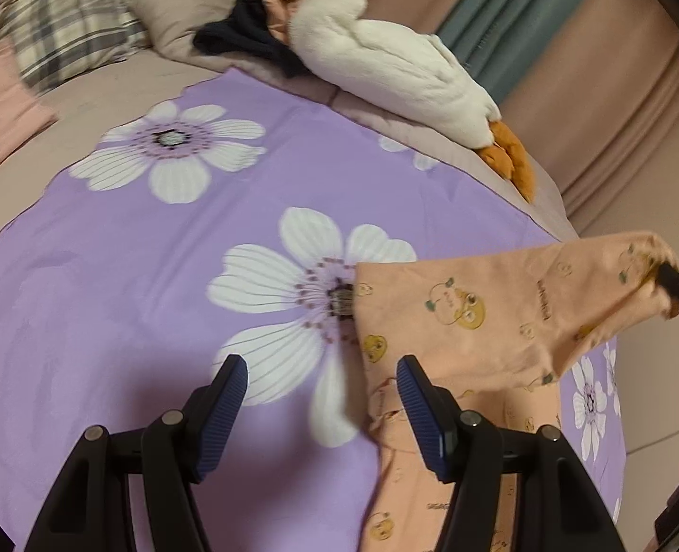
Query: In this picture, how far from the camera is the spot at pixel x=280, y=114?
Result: ~436 millimeters.
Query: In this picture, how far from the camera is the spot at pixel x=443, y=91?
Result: ~450 millimeters.
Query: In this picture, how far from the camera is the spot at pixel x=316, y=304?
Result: ~256 millimeters.
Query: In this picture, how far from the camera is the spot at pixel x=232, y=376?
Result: ~98 millimeters.
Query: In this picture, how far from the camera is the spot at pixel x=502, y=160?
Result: ~653 millimeters.
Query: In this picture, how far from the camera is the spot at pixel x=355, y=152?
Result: ~459 millimeters.
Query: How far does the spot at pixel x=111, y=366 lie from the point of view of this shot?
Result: ~146 millimeters.
